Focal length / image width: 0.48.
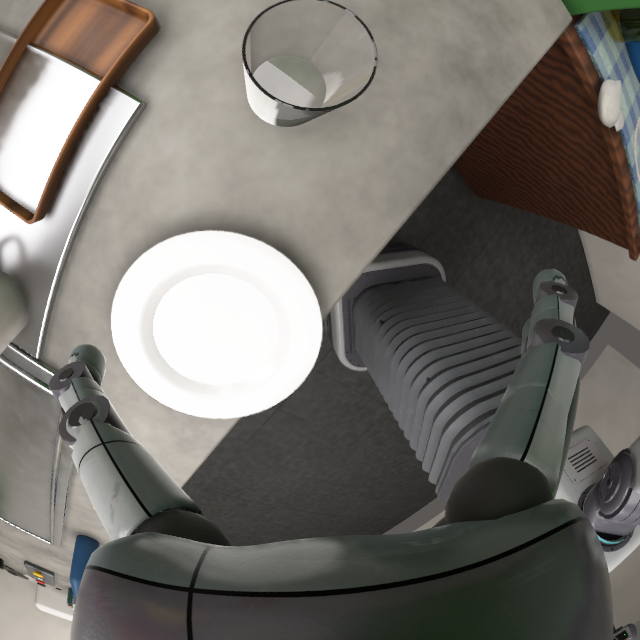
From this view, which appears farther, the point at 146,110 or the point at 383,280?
the point at 383,280

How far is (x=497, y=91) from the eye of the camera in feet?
0.814

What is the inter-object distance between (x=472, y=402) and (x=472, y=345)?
20.9 cm

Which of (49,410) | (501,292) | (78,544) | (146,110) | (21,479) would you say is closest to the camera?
(146,110)

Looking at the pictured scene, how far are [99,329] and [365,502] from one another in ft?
9.226

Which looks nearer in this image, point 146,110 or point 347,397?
point 146,110

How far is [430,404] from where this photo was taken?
63.1 centimetres

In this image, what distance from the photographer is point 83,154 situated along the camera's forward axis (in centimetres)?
18.7

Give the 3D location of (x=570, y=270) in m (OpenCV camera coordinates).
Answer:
(1.842, -0.364, 1.700)

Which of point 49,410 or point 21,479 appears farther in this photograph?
point 21,479

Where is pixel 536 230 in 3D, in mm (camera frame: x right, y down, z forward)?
(1295, -535, 1455)

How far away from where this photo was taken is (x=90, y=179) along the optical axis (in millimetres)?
201

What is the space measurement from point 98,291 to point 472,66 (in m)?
0.480

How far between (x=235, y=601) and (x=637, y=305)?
276.4 cm

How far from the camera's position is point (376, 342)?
917 millimetres

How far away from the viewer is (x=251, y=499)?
2.019 metres

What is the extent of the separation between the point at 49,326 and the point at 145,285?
155 mm

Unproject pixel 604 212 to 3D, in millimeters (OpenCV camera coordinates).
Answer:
(792, -299, 550)

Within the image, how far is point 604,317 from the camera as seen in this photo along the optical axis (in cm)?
218.5

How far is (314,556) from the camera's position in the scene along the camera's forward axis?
30 millimetres

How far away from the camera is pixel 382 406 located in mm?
1799

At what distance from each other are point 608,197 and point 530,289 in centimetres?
133.3

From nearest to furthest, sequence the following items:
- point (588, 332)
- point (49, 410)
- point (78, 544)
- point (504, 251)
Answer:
point (49, 410) < point (78, 544) < point (504, 251) < point (588, 332)
